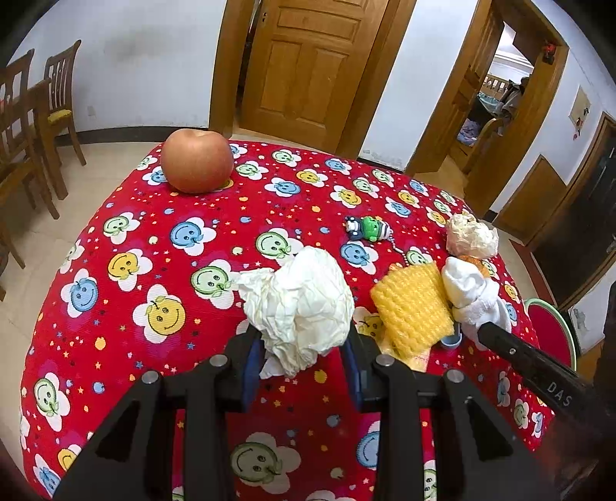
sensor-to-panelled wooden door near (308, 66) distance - 118 centimeters
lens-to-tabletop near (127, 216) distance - 17 centimeters
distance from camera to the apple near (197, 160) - 19 centimeters
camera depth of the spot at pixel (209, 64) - 94 centimeters
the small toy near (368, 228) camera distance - 22 centimeters
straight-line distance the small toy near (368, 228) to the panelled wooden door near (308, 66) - 155 centimeters
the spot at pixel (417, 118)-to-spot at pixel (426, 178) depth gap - 68 centimeters
